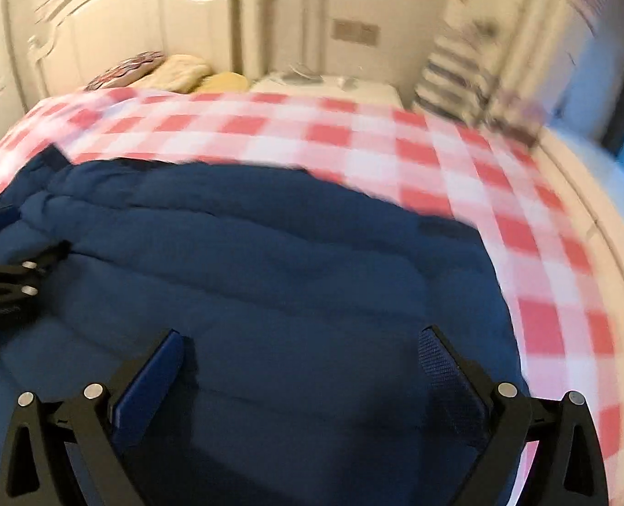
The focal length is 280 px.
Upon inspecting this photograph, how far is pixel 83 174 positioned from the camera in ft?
0.618

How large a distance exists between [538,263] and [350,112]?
330 mm

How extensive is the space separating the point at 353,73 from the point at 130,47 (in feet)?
3.433

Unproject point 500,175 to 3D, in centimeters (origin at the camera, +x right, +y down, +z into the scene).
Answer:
(26.9, -10.9, 32.4)

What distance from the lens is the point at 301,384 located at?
0.340 feet

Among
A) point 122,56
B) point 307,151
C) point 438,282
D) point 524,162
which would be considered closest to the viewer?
point 438,282

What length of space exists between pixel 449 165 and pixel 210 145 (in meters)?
0.301

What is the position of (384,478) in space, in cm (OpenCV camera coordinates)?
(2.8, 8.4, 7.8)

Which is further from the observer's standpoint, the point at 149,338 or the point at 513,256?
the point at 513,256

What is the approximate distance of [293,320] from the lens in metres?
0.123

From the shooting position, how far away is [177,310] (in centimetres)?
12.1

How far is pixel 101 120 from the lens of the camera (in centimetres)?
37.0

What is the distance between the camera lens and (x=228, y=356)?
0.110 m

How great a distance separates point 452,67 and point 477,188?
0.607 m

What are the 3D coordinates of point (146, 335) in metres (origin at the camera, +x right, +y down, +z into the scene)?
(-0.076, 0.038, 0.110)

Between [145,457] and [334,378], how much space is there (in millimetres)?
86

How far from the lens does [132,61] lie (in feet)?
2.340

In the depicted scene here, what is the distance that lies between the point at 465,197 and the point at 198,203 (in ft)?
0.887

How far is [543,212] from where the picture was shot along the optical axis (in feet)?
0.935

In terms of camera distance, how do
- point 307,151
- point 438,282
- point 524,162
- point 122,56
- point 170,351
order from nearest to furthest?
point 170,351
point 438,282
point 307,151
point 524,162
point 122,56

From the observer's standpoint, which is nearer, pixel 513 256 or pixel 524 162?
pixel 513 256

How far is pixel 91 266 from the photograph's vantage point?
0.133 m

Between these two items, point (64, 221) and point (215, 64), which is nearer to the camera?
point (64, 221)
